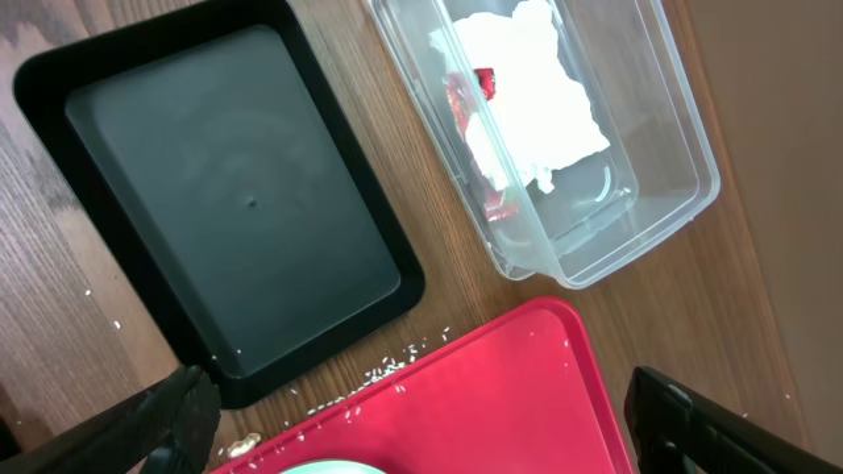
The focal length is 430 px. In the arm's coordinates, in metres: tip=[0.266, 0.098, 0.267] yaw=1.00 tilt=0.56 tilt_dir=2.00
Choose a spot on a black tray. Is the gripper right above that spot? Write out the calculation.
Black tray: pixel (182, 112)
Going straight down, the gripper lands at: (313, 278)
Offset right in the picture ≈ -0.102 m
Offset up in the picture ≈ 0.131 m
Picture right, in the arm's axes = (cos(yaw), sin(yaw)) = (cos(1.00), sin(1.00)) = (0.540, 0.841)
Picture up, in the arm's axes = (-sin(yaw), cos(yaw)) = (-0.841, 0.540)
Move = offset right × picture right + offset up × picture up = -0.102 × (0.540, 0.841) + 0.131 × (-0.841, 0.540) = (-0.165, -0.015) m
Goal = tip + move = (0.266, 0.098) + (-0.165, -0.015) = (0.101, 0.083) m
Distance to move = √((-0.165)² + (-0.015)²) = 0.166 m
Lined up (within 0.02 m)? 0.166 ≥ 0.02, so no
